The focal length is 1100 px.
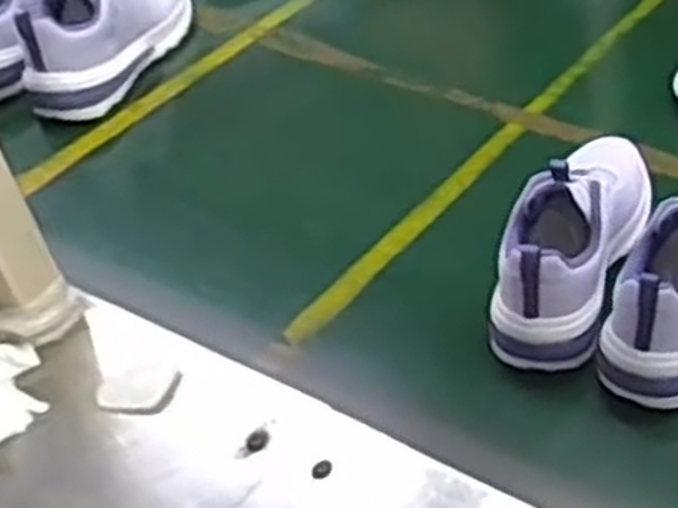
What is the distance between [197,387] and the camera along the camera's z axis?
0.819m

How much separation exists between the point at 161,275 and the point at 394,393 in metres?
0.251

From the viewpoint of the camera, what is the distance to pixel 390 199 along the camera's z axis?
980mm

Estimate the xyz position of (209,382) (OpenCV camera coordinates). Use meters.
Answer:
(-0.087, 0.093, 0.820)

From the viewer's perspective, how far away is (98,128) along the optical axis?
3.715ft

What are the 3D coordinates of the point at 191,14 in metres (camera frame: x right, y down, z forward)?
(-0.146, -0.253, 1.245)

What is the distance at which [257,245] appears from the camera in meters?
0.977

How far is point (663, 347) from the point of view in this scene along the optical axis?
2.332ft

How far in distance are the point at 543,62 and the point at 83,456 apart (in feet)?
2.968

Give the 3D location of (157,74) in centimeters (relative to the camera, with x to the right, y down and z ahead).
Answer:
(-17.3, -18.0, 119.0)

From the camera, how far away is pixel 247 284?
3.064 ft

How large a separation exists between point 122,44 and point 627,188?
530mm

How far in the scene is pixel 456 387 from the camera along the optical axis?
0.800 meters

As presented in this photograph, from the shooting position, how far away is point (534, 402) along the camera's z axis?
30.45 inches

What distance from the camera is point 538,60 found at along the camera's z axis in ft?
4.836
